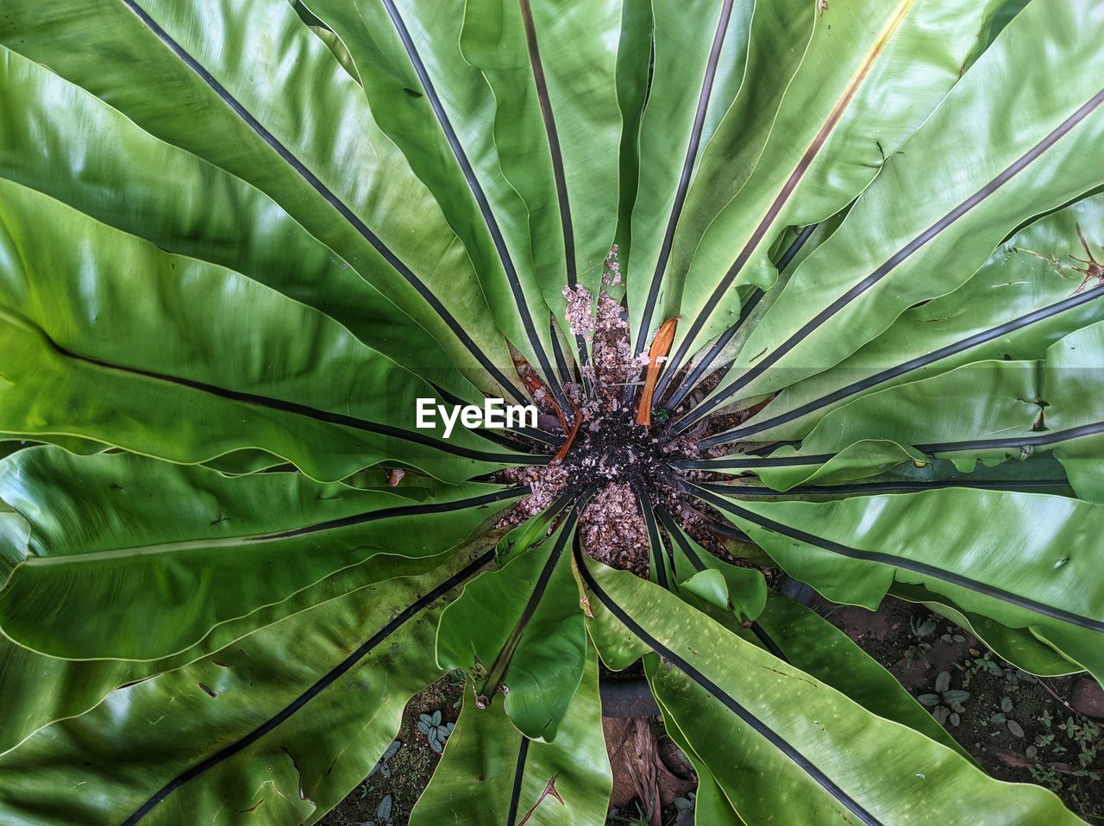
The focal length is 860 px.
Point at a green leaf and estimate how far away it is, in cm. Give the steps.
Pixel: (521, 635)
Edges: (515, 723), (572, 509)
Span in the image = √((572 - 515)² + (723 - 509)²) = 221 px
Real span ≈ 18.0 cm
Distance = focal length × real span / span in the image = 860 × 18.0 / 221 = 70.0 cm
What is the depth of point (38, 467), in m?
0.637
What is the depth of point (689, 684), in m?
0.740
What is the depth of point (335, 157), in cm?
80.8
